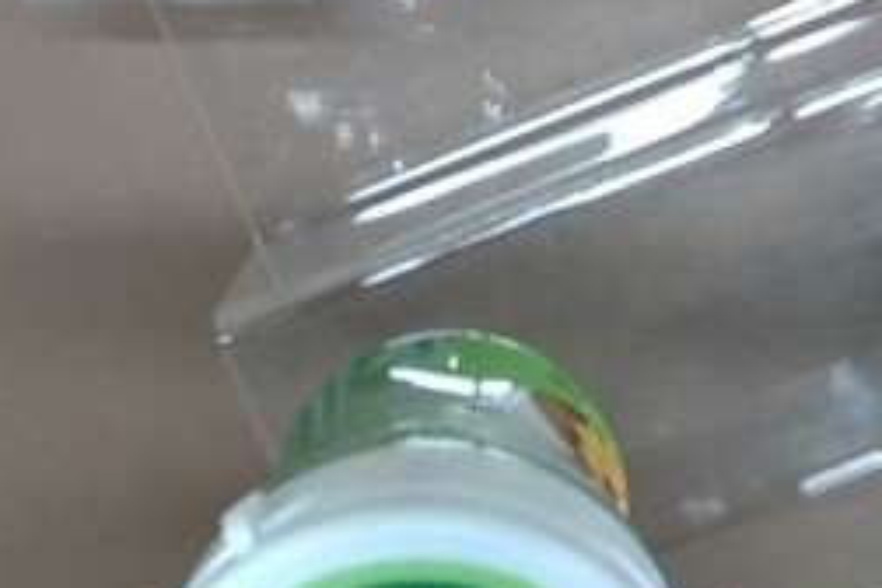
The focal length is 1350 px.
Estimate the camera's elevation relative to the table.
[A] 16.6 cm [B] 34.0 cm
[B]
